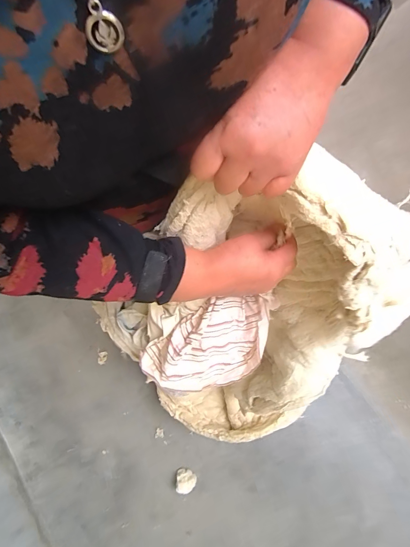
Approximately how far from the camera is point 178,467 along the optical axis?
1074 millimetres

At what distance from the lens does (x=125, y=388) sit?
3.793 feet

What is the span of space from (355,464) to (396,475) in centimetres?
13.6

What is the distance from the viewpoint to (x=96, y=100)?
0.590 ft

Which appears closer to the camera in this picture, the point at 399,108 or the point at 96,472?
the point at 96,472

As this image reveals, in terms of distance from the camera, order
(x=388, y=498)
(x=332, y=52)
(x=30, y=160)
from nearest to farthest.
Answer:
(x=30, y=160), (x=332, y=52), (x=388, y=498)

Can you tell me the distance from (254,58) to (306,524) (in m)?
1.330

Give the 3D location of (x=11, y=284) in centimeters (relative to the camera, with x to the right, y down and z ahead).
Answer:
(-17.3, 1.0, 27.1)

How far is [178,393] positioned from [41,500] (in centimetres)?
66.0

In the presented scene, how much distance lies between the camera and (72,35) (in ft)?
0.489

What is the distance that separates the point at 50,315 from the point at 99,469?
0.590 metres

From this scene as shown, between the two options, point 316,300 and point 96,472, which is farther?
point 96,472

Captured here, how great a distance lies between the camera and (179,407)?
102.9cm

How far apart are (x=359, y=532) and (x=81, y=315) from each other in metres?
1.251

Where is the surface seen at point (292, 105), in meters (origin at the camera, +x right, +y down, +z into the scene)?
(0.069, -0.132, 0.239)

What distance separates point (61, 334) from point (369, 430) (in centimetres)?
118.9

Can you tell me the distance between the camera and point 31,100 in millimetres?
160

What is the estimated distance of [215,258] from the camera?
346 millimetres

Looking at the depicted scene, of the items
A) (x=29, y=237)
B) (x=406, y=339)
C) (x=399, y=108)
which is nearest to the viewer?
(x=29, y=237)

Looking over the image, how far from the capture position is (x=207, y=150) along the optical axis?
253 mm

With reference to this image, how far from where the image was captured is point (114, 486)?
1.066 meters

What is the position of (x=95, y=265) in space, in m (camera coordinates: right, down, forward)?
(-0.106, -0.008, 0.297)

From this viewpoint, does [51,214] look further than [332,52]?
Yes
